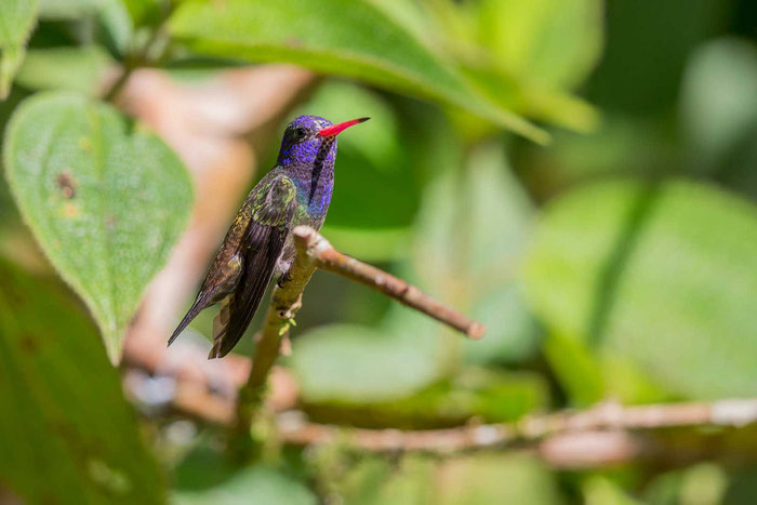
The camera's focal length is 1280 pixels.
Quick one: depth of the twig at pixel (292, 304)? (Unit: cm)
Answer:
Approximately 34.1cm
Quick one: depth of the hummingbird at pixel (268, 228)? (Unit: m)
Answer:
Approximately 0.341m
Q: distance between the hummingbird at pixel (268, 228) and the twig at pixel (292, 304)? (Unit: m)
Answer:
Approximately 0.021m
